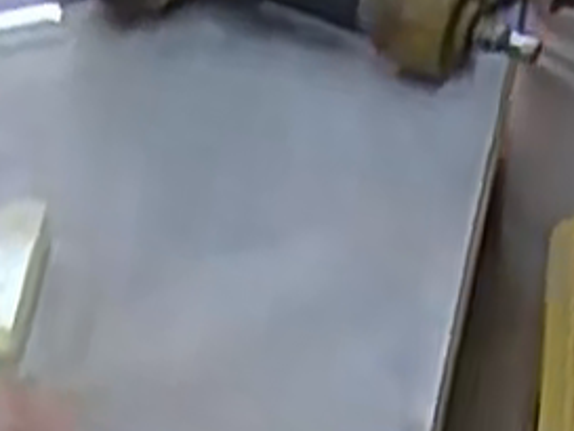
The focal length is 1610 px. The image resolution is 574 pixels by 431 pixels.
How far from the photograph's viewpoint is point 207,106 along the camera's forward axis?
2.271ft

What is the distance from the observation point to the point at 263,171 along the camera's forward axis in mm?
661

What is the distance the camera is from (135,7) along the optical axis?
2.403ft

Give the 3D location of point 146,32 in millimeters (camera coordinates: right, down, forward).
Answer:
(-64, -84, 737)

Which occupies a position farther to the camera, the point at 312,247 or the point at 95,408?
the point at 312,247

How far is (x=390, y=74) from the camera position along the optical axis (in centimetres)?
70.4

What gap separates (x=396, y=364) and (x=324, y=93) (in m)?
0.159

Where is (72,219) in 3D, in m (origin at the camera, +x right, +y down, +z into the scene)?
(-0.086, 0.002, 0.651)

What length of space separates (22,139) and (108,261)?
73 millimetres

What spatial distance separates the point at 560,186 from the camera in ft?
4.392

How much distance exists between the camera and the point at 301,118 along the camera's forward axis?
682mm

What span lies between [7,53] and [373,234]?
0.207 metres

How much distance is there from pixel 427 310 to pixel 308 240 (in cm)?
7.1

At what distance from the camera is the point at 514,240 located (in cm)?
136.6

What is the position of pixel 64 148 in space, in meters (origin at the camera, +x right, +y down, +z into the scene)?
(-0.092, -0.028, 0.669)

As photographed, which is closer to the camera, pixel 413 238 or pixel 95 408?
pixel 95 408

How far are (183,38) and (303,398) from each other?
223mm

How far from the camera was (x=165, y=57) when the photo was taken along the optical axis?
72.6 cm

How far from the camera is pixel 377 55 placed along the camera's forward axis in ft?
2.312
